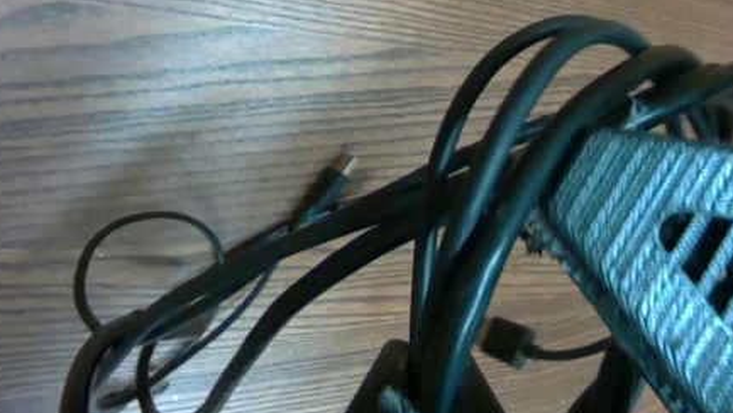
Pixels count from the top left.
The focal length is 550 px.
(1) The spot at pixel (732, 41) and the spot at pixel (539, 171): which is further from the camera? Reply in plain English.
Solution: Between the spot at pixel (732, 41) and the spot at pixel (539, 171), the object deeper in the scene is the spot at pixel (732, 41).
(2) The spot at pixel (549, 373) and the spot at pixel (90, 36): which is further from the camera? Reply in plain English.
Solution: Between the spot at pixel (549, 373) and the spot at pixel (90, 36), the object deeper in the scene is the spot at pixel (549, 373).
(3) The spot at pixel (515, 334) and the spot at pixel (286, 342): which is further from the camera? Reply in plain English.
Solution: Between the spot at pixel (515, 334) and the spot at pixel (286, 342), the object deeper in the scene is the spot at pixel (515, 334).
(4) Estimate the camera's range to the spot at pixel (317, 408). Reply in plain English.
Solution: From where the picture was taken, the spot at pixel (317, 408) is about 13.8 inches away.
